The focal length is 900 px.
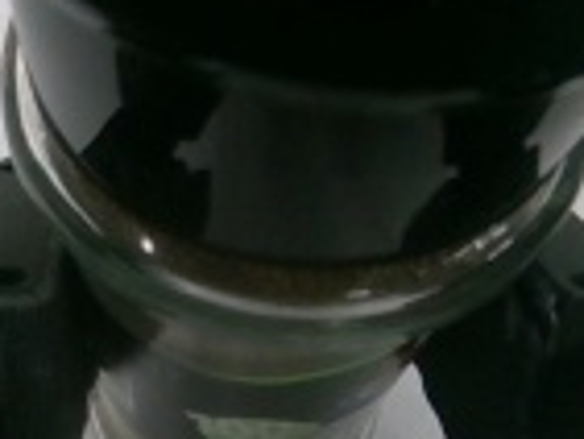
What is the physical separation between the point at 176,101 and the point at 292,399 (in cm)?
3.5

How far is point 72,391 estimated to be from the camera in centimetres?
7.3

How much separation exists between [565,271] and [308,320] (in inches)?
1.07

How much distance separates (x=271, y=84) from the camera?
0.04 m

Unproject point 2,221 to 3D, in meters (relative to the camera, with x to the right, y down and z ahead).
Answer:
(-0.026, 0.000, 0.078)

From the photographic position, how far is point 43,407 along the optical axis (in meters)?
0.07

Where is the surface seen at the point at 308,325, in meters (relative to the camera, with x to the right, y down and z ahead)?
(0.001, 0.007, 0.058)

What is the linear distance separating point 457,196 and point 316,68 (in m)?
0.01

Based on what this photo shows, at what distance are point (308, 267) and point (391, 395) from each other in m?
0.09

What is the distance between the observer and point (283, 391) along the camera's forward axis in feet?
0.23

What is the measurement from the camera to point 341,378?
0.07 m

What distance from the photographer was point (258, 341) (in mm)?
61

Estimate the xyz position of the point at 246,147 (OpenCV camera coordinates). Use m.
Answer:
(-0.002, -0.004, 0.046)

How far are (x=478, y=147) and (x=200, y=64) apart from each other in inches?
0.63

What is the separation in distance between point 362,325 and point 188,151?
0.71 inches

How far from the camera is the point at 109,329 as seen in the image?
0.07 metres

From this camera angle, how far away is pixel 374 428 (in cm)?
13.3

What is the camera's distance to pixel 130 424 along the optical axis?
0.311 feet
